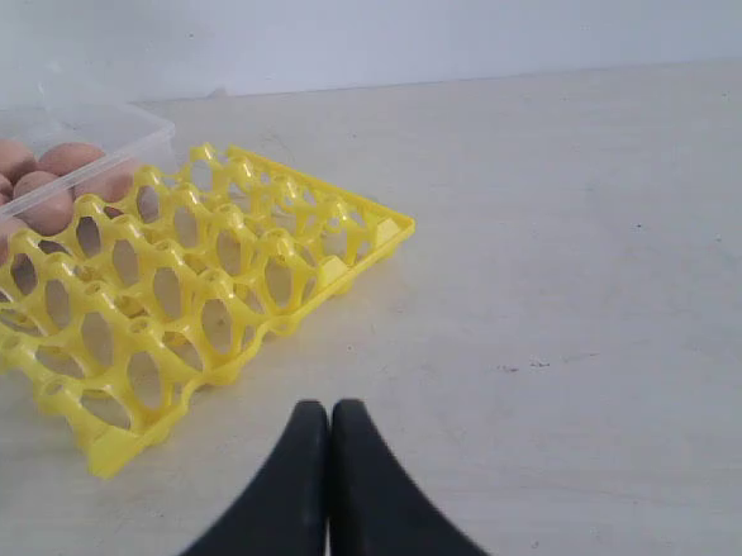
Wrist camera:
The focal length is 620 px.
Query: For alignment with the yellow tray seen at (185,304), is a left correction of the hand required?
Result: yep
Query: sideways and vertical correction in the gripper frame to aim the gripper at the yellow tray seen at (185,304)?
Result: 8.3 cm to the left / 6.9 cm down
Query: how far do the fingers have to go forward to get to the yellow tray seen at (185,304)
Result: about 23.4 cm
